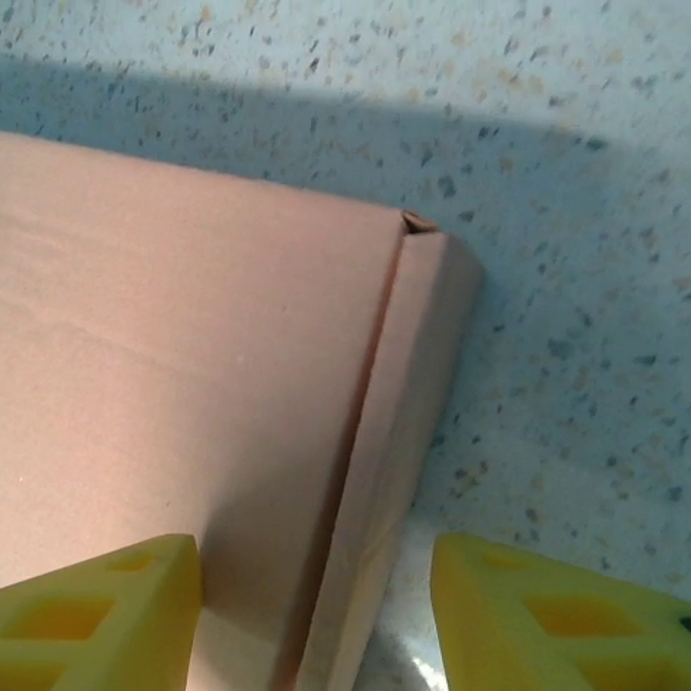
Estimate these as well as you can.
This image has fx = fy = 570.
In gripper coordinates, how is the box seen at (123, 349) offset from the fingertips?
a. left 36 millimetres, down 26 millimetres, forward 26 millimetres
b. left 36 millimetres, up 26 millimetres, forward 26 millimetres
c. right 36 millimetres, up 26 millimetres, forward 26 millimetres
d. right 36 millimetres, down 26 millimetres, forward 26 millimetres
b
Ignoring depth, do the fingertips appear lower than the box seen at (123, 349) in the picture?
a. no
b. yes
b
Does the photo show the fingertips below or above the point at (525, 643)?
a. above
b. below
a
